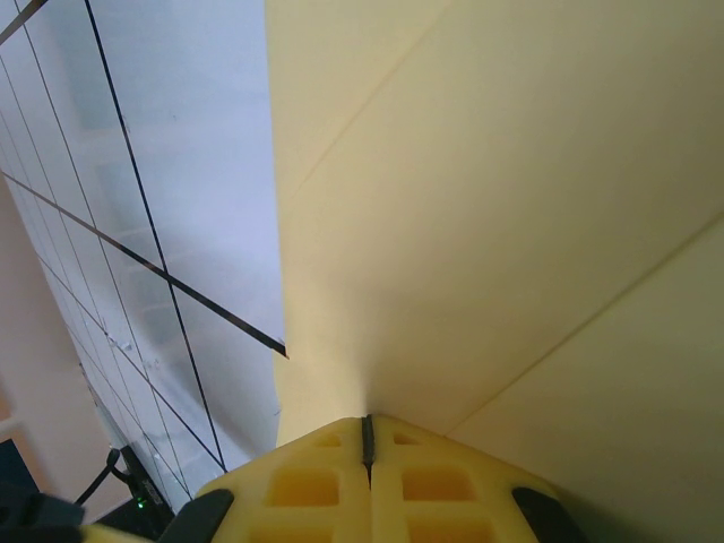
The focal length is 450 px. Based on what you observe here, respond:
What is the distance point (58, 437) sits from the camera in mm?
683

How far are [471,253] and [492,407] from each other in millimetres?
25

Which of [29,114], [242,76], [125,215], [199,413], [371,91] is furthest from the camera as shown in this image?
[29,114]

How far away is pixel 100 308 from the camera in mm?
323

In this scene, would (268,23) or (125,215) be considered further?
(125,215)

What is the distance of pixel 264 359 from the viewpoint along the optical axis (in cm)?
12.7

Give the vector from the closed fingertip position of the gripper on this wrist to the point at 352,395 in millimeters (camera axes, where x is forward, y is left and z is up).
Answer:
(4, 4, 8)

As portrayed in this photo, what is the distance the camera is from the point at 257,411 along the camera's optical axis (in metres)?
0.147

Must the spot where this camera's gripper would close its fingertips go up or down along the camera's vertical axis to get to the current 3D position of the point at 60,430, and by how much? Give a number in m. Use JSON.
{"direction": "down", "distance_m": 0.203}

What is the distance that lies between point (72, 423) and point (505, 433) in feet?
2.651

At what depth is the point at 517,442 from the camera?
6.6 cm

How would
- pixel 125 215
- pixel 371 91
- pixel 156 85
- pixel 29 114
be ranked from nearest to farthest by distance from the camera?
1. pixel 371 91
2. pixel 156 85
3. pixel 125 215
4. pixel 29 114

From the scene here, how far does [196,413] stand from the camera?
0.705 ft

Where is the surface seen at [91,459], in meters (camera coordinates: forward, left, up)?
(0.730, 0.446, -0.303)

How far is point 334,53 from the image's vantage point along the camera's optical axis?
0.066 m

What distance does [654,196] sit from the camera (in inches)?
1.66

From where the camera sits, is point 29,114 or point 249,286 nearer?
point 249,286

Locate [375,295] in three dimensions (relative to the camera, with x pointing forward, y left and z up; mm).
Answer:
(79, -2, -3)

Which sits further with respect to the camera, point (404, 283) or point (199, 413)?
point (199, 413)

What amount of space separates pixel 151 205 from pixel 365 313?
10.8 centimetres

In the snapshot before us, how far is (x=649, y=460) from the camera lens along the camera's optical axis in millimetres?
52

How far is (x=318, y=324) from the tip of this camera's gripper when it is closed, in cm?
2.7

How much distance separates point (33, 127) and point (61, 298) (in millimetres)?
309

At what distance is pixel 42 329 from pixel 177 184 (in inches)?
25.03

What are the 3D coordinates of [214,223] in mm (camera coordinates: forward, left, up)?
(119, 39, 14)

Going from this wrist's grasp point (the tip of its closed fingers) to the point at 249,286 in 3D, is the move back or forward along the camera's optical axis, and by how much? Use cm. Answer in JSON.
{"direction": "forward", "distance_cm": 2.4}
